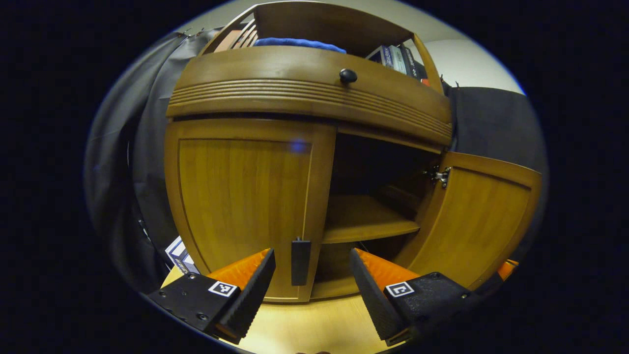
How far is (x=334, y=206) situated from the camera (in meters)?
0.42

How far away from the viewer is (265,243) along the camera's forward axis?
24.1 centimetres

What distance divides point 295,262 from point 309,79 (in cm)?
33.8

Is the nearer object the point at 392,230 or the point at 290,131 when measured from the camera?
the point at 290,131

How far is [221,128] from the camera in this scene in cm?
16.7

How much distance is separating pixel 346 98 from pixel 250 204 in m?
0.21

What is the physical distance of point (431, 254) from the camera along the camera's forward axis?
24.9 centimetres

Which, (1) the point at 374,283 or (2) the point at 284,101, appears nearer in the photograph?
(1) the point at 374,283

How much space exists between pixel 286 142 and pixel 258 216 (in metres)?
0.13

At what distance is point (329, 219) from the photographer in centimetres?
34.5

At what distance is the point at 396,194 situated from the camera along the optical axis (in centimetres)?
41.3

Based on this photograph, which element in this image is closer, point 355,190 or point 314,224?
point 314,224

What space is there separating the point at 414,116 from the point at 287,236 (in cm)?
31.6

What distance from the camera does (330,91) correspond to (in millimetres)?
175

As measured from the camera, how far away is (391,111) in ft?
0.64

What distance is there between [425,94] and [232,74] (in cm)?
32.4

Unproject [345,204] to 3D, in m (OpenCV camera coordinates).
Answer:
(0.088, 0.083, 0.441)

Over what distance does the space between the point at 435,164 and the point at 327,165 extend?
25.1cm

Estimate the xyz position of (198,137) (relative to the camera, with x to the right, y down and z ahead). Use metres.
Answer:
(-0.156, -0.064, 0.162)

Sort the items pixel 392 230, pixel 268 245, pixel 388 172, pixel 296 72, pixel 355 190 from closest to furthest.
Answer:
pixel 296 72, pixel 268 245, pixel 392 230, pixel 388 172, pixel 355 190

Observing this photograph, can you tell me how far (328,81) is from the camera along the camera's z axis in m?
0.17

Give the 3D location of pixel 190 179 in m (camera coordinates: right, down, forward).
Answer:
(-0.182, 0.000, 0.177)

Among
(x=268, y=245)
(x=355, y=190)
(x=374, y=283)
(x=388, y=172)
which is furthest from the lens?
(x=355, y=190)
